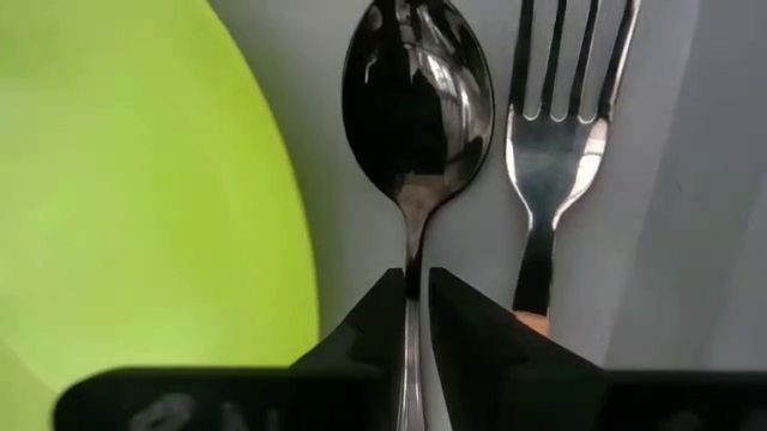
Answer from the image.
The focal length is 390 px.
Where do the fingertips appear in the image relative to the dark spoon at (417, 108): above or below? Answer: below
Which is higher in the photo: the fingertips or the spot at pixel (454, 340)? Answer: the fingertips
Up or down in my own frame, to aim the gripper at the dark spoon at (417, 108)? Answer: up
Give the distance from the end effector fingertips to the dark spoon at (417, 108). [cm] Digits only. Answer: 4.7
